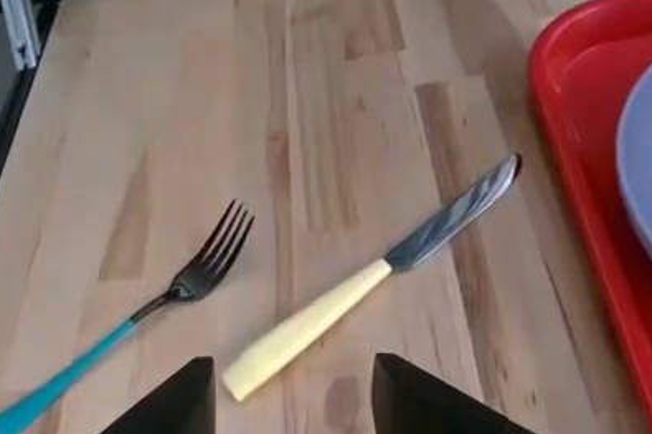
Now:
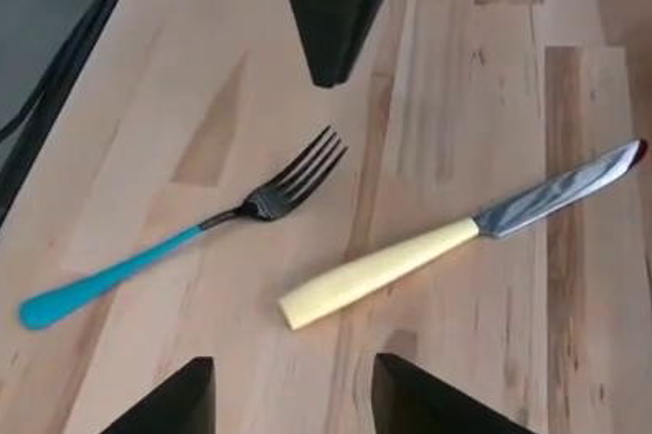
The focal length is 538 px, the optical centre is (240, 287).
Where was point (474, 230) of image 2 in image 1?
[387, 268]
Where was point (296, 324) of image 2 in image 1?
[240, 395]
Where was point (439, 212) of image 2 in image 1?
[353, 258]
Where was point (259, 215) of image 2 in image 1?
[187, 296]
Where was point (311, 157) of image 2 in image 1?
[224, 231]
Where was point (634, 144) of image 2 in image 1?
[511, 159]
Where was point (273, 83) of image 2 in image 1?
[178, 167]
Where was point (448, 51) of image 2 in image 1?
[331, 107]
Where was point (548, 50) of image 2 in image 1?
[418, 89]
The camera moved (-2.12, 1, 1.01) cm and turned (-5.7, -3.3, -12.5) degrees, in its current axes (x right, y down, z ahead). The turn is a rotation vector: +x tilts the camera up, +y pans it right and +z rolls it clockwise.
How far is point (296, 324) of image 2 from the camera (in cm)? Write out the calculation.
Match in image 1: (240, 395)
Lens distortion: small
With the camera's turn undone = (240, 395) rotated by (5.7, 3.3, 12.5) degrees = (253, 342)
Shift in x = 253 - 296 = -43 px
Pixels from centre = 253 - 240 = 13 px
Depth = (focal length * move right - pixels from centre * move ahead) / shift = (538 * (-2.12) - 13 * 1.01) / (-43) = (-1140.56 - 13.13) / (-43) = -1153.69 / (-43) = 26.8 cm
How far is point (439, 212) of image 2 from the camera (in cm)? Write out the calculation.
Match in image 1: (353, 258)
Lens distortion: small
With the camera's turn undone = (353, 258) rotated by (5.7, 3.3, 12.5) degrees = (396, 233)
Shift in x = 396 - 439 = -43 px
Pixels from centre = 396 - 240 = 156 px
Depth = (focal length * move right - pixels from centre * move ahead) / shift = (538 * (-2.12) - 156 * 1.01) / (-43) = (-1140.56 - 157.56) / (-43) = -1298.12 / (-43) = 30.2 cm
